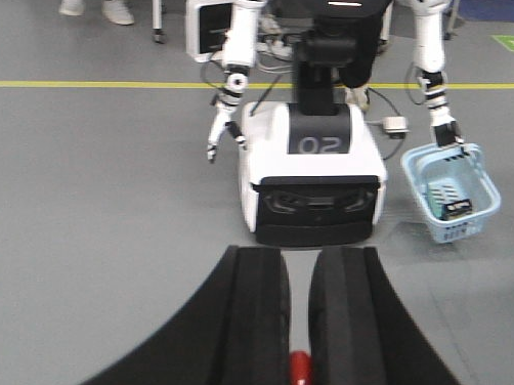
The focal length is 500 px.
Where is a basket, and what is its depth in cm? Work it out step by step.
Position in the image: (454, 190)
Opposite edges: (435, 144), (473, 233)
Size in pixels = √((473 - 435)² + (233 - 144)²) = 97 px
Physical size ≈ 30.2 cm
Depth = focal length × physical size / size in pixels = 500 × 30.2 / 97 = 155.7 cm
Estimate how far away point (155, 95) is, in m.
2.433
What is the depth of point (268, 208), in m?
1.558
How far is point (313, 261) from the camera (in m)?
1.620
